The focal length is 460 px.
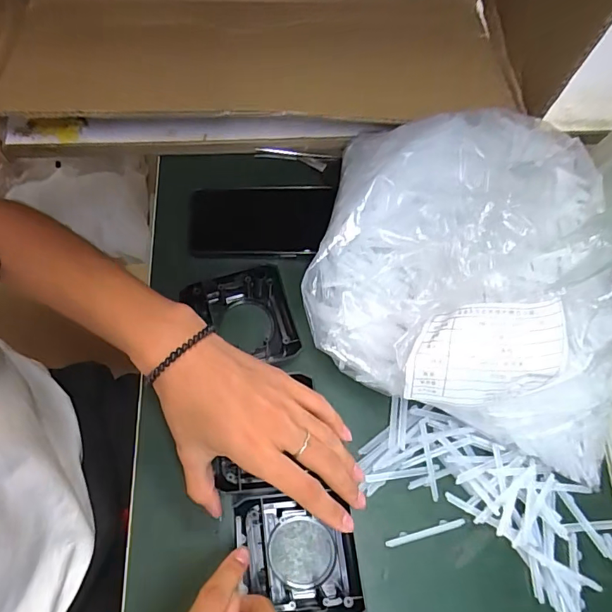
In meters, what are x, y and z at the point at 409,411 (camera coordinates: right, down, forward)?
(0.087, 0.092, 0.400)

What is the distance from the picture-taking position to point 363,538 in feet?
1.171

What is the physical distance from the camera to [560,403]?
0.345 m

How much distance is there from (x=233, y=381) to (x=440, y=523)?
0.209 meters

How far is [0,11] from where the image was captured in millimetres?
543

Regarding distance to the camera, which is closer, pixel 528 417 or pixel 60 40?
pixel 528 417

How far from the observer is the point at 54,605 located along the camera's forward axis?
0.404 m

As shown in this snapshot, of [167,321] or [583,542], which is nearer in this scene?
[167,321]

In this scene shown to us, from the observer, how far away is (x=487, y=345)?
11.77 inches

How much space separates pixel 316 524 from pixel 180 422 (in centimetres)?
14.6

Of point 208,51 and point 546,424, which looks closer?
point 546,424

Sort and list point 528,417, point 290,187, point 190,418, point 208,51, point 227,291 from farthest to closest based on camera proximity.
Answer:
point 208,51
point 290,187
point 227,291
point 528,417
point 190,418

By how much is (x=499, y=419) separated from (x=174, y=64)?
501 millimetres

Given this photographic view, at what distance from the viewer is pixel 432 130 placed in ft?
1.241

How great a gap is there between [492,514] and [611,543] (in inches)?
3.89

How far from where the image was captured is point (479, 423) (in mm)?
372

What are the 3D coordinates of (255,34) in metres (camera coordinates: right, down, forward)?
(-0.056, -0.280, 0.497)

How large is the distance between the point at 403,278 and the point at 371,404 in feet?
0.364

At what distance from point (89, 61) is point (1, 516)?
1.691 feet

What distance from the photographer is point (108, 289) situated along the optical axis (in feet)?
1.087

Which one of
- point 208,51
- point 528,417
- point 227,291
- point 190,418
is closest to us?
point 190,418

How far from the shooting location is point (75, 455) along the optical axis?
1.511 feet

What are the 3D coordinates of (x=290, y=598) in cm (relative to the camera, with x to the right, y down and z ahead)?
(-1.2, 22.5, 33.6)
